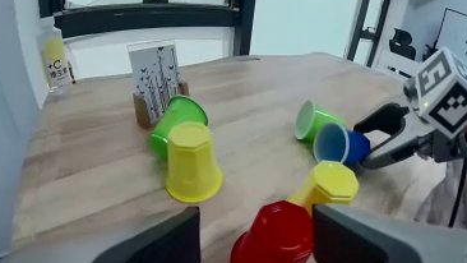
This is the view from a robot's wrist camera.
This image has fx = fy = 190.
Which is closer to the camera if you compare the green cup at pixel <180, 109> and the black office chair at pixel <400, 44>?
green cup
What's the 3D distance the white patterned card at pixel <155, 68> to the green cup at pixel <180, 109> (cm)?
10.8
